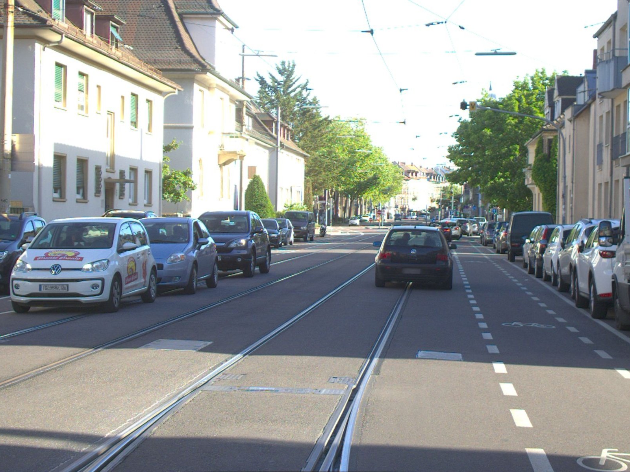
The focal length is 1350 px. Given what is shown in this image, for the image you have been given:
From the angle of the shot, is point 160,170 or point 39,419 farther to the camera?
point 160,170

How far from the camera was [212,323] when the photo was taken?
61.0 ft

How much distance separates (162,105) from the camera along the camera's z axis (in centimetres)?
5609

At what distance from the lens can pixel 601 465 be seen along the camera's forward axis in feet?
28.7

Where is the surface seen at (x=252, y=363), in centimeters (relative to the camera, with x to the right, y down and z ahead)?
(-65, 133, 1415)

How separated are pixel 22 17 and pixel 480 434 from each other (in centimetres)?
2886

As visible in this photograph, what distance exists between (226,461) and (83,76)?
119 ft

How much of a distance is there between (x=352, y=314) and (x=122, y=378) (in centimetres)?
909

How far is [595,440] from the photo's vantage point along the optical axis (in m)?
9.75

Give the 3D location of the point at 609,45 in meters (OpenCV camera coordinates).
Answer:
(12.05, -7.74, 55.47)

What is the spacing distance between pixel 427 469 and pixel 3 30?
3357 cm

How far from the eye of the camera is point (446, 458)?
8.82m

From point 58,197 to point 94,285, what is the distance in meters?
21.2

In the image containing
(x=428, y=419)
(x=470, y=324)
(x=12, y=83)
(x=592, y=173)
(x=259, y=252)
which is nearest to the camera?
(x=428, y=419)

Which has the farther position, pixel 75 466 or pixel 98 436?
pixel 98 436

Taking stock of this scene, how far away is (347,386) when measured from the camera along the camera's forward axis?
12.4 metres

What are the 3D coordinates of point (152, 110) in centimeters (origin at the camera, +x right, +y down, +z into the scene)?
(-646, -497, 5376)

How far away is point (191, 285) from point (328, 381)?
1281 centimetres

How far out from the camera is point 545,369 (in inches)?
569

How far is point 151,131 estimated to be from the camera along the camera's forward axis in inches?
2107

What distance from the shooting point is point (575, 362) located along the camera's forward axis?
50.0ft

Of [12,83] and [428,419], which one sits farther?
[12,83]

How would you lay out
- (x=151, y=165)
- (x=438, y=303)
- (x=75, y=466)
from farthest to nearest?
(x=151, y=165) → (x=438, y=303) → (x=75, y=466)
